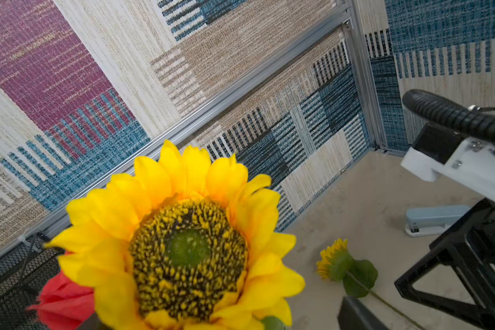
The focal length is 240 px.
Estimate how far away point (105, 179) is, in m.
0.449
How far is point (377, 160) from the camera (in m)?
0.686
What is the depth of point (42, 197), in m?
0.418
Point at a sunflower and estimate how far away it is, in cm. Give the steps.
Position in the image: (337, 261)
Edges: (317, 266), (350, 255)
Size in pixels = √((350 − 317)² + (266 − 255)²) = 35 px
True size ≈ 7.1 cm
Distance from the camera = focal length × true size ÷ size in pixels = 240 × 7.1 ÷ 35 = 48.7 cm
